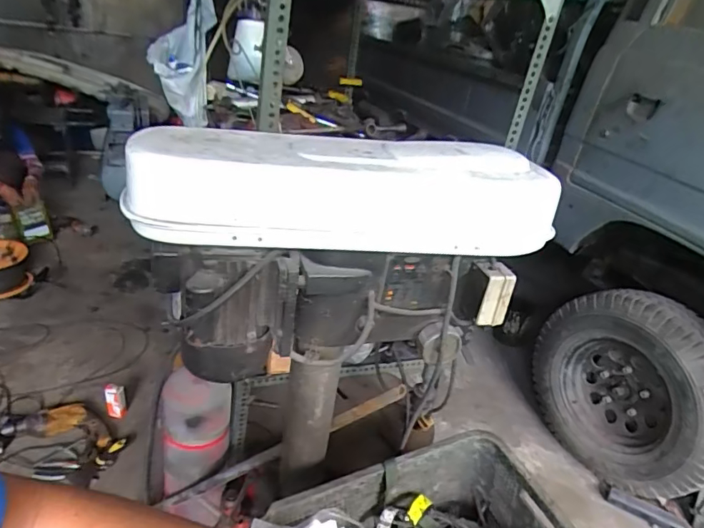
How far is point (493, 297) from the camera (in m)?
0.860
